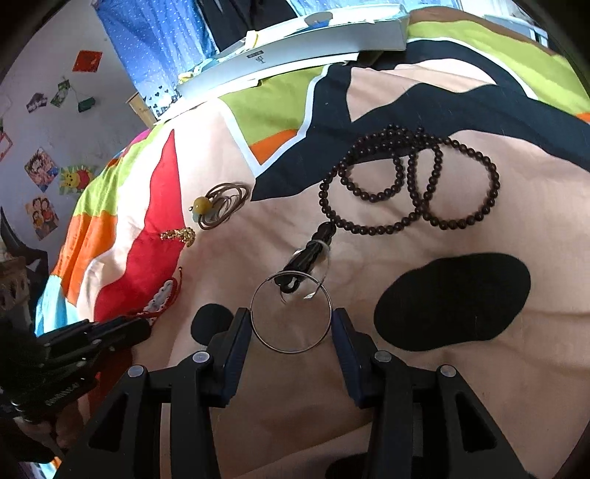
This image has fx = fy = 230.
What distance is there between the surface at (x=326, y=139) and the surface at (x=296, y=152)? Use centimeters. Measured in 3D, the distance from the surface at (x=326, y=139) to the surface at (x=296, y=152) is 2.8 cm.
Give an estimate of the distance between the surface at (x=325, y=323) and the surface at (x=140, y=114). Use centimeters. The actual distance between the surface at (x=325, y=323) and the surface at (x=140, y=114) is close to 195.1 cm.
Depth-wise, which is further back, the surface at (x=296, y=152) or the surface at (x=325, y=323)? Of the surface at (x=296, y=152) and the surface at (x=325, y=323), the camera is farther from the surface at (x=296, y=152).
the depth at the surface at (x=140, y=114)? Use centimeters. The surface at (x=140, y=114) appears at a camera distance of 119.6 cm.
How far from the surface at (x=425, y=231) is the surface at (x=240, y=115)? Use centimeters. From the surface at (x=240, y=115) to the surface at (x=425, y=231) it is 20.8 cm.
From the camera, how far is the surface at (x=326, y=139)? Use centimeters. Relative to the camera, the surface at (x=326, y=139) sits at a depth of 16.2 cm.
